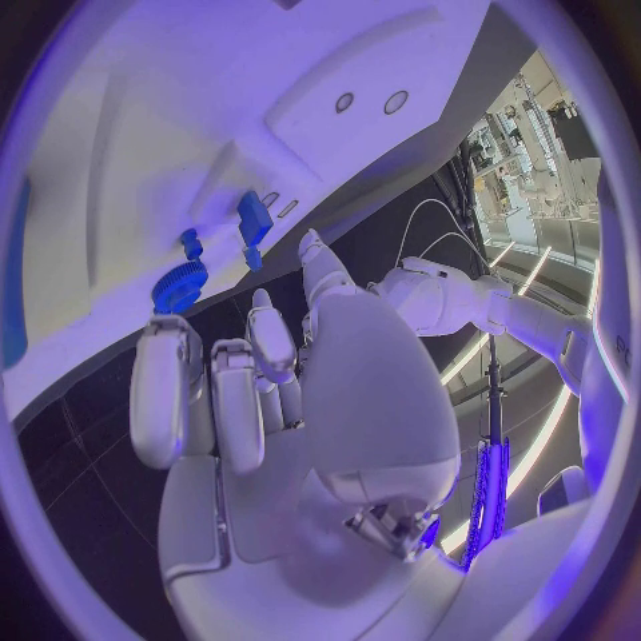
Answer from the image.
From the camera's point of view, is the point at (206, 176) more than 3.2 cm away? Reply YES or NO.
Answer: YES
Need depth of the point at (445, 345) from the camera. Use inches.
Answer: 41.8 in
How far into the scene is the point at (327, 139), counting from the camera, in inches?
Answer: 4.0 in
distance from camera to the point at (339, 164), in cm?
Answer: 14.7 cm
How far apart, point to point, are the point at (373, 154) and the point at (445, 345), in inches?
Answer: 50.1 in
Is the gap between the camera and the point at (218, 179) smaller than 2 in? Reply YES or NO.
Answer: NO
